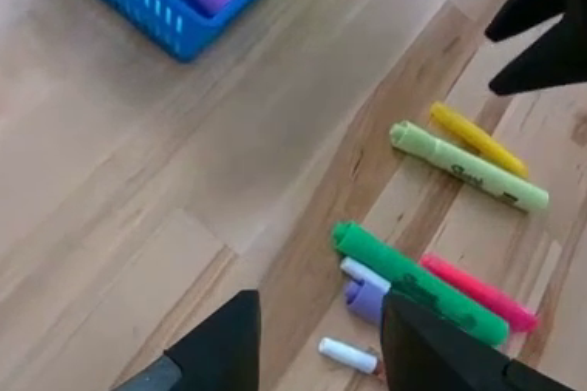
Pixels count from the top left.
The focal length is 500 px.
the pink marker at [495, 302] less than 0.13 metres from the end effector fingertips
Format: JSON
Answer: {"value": false}
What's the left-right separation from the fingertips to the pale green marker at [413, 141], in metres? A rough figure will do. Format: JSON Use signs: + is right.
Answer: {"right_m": 0.07}
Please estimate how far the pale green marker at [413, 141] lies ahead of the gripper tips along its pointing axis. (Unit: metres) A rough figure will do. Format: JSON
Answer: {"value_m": 0.23}
